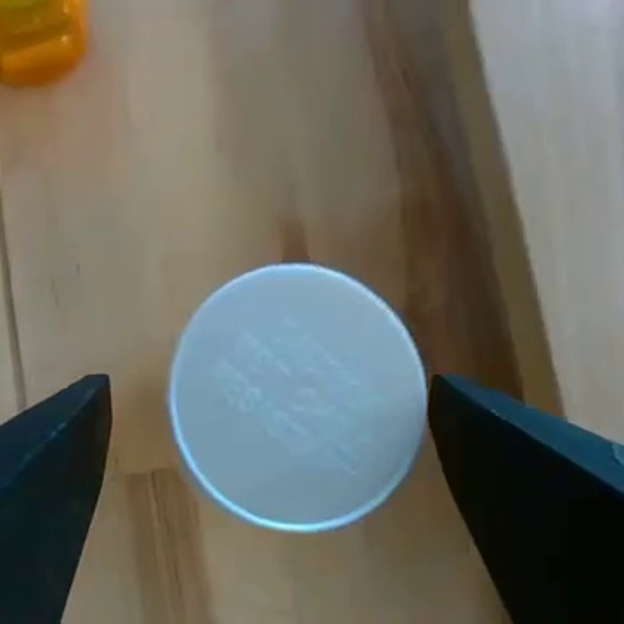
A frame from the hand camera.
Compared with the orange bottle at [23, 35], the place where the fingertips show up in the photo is lower.
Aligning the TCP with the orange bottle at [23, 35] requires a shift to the left.
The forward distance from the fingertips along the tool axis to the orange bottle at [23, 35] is 0.069 m.
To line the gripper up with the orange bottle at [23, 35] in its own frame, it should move 0.066 m left and 0.073 m up.
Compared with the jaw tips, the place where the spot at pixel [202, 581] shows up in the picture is lower.
